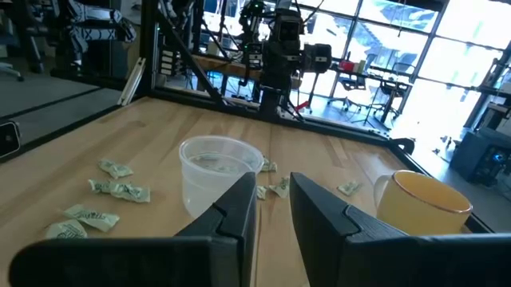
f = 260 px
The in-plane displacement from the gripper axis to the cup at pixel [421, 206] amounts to 17.1 cm to the right and 10.8 cm down.
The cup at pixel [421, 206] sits 24.8 cm from the gripper's fingertips.
